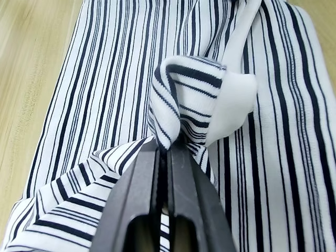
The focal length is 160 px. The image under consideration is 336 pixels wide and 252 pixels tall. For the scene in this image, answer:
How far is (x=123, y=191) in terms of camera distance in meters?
0.060

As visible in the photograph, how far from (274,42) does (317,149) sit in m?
0.094

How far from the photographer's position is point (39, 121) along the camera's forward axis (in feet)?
0.594

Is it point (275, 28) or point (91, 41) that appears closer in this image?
point (275, 28)

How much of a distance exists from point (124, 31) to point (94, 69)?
5.9 centimetres

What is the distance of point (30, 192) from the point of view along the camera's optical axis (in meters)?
0.149

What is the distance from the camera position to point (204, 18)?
0.156 m

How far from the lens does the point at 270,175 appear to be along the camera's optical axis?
0.351ft

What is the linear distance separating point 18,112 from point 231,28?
264mm

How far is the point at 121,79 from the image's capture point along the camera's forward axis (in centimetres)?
16.7

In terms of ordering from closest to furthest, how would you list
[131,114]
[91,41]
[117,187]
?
[117,187] → [131,114] → [91,41]

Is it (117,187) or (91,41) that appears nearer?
(117,187)

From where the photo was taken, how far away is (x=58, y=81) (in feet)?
0.634

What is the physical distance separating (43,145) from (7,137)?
0.228 ft

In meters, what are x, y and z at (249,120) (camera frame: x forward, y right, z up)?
(0.121, 0.060, 0.011)

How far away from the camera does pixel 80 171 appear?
0.140 m

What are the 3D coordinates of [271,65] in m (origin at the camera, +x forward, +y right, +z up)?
(0.131, 0.084, 0.057)
